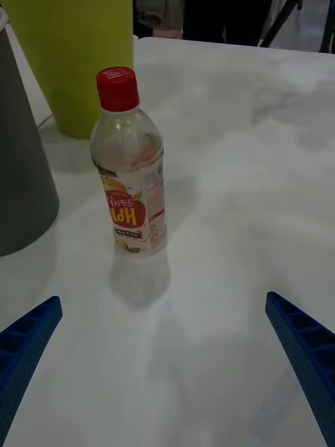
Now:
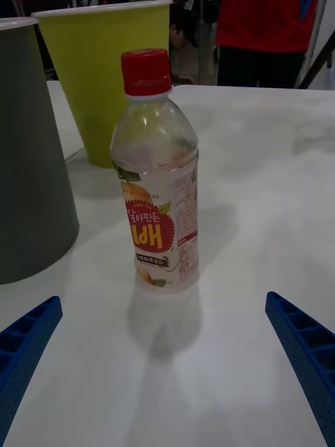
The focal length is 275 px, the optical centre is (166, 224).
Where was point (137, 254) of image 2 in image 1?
[116, 229]
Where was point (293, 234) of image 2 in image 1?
[244, 202]
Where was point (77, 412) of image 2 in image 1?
[79, 350]
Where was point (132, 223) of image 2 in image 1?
[111, 206]
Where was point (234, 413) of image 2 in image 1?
[193, 340]
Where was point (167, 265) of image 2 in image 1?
[140, 237]
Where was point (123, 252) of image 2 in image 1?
[101, 223]
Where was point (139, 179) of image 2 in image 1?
[116, 175]
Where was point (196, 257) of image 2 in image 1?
[164, 228]
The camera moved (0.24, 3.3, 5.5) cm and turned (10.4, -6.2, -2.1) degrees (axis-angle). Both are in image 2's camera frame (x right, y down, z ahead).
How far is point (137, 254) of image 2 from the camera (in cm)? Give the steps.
Same point in image 1: (116, 229)
Lens distortion: small
Corrected for the turn = (116, 229) rotated by (-10.4, 6.2, 2.1) degrees = (145, 278)
Shift in y = 278 - 254 = 24 px
Pixels from centre = 278 - 224 = 54 px
Depth = (focal length * move down - pixels from centre * move ahead) / shift = (275 * 3.3 - 54 * 5.5) / 24 = (907.5 - 297) / 24 = 610.5 / 24 = 25.4 cm
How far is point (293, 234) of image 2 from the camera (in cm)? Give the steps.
Same point in image 1: (244, 202)
Lens distortion: small
Corrected for the turn = (244, 202) rotated by (-10.4, 6.2, 2.1) degrees = (278, 256)
Shift in y = 256 - 234 = 22 px
Pixels from centre = 256 - 224 = 32 px
Depth = (focal length * move down - pixels from centre * move ahead) / shift = (275 * 3.3 - 32 * 5.5) / 22 = (907.5 - 176) / 22 = 731.5 / 22 = 33.2 cm
